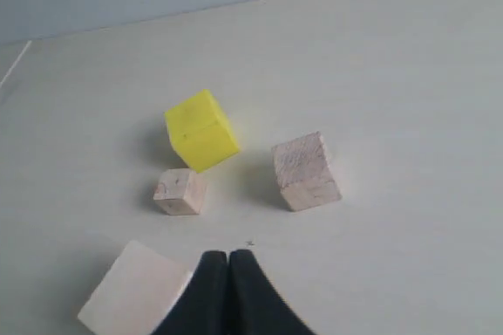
Query: Which is closer to the gripper's fingertips, the wood cube at <308, 186> or the yellow cube at <200, 129>?
Result: the wood cube
Query: which way does the wood cube at <308, 186> need to move to get to the smallest cube at <182, 188>? left or right?
Result: left
Query: To get to the yellow cube at <200, 129>, does the smallest cube at <182, 188> need to travel up or down in the frame?
Result: up
